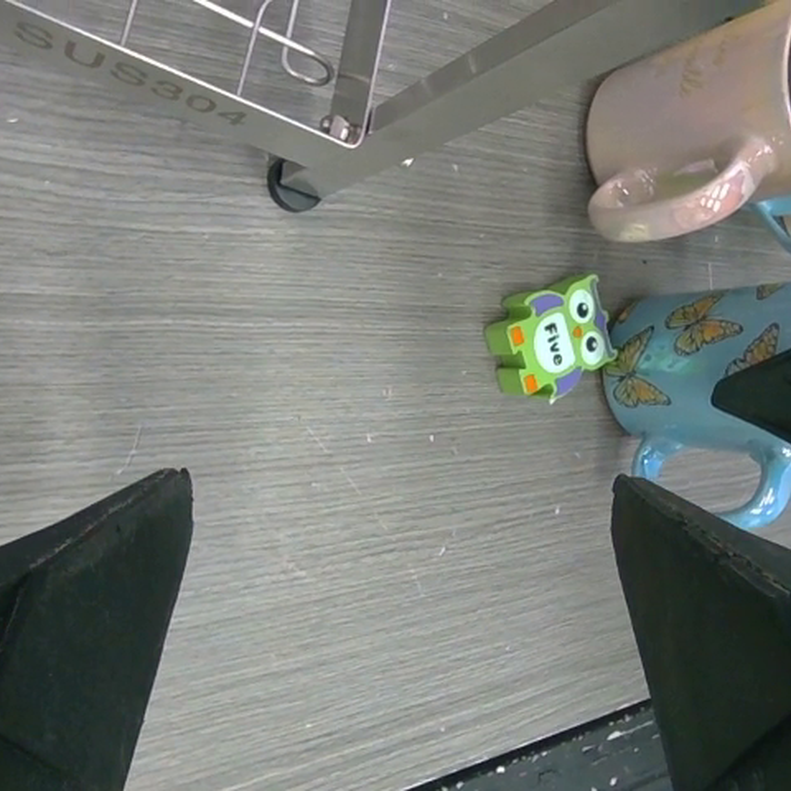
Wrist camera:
Tell me, which is farther from the gripper's fingertips: the dish rack at x=579, y=37 or the green owl block at x=549, y=345?

the green owl block

With the gripper camera fixed, should the blue butterfly mug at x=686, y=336 be shifted right or left to centre it horizontally?

left

For the blue butterfly mug to reach the dish rack at x=579, y=37, which depth direction relative to the camera is needed: farther or closer?

closer

